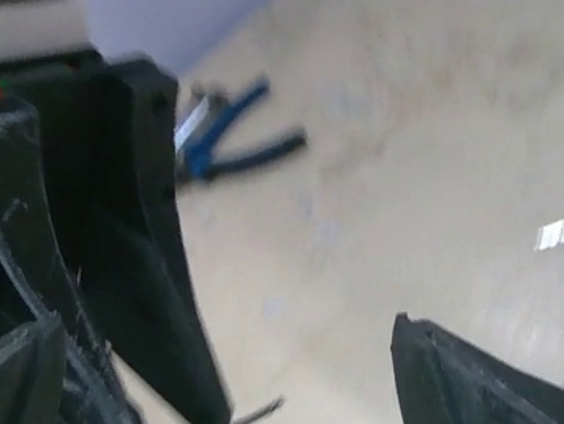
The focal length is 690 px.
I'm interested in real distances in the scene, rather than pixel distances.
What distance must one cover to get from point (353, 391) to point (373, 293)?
0.072 m

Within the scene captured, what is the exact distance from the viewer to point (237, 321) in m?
0.516

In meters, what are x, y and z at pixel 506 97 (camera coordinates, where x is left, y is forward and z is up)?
(-0.174, 0.544, 0.090)

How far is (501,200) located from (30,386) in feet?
1.368

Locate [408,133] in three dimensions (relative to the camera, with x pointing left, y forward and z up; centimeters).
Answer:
(-10.2, 56.7, 6.4)

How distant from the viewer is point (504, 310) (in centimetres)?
43.1

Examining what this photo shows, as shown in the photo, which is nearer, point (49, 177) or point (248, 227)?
point (49, 177)

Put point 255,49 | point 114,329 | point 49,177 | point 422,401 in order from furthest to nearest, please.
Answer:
1. point 255,49
2. point 114,329
3. point 49,177
4. point 422,401

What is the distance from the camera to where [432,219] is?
1.643 ft

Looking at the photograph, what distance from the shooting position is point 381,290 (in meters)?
0.479

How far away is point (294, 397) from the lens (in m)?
0.454

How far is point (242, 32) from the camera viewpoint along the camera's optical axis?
80.1cm

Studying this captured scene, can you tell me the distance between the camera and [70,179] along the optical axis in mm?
208

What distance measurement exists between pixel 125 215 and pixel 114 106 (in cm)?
3.5

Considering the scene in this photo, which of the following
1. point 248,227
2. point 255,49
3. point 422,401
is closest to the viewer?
point 422,401

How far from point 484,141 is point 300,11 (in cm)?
32.7

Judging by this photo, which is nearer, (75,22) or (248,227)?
(75,22)

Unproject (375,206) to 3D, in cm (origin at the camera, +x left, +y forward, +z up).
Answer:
(-7.0, 53.2, 0.5)

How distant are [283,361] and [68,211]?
0.963ft

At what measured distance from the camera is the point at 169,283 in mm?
220

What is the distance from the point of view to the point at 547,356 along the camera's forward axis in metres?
0.402

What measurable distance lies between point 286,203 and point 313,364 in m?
0.157
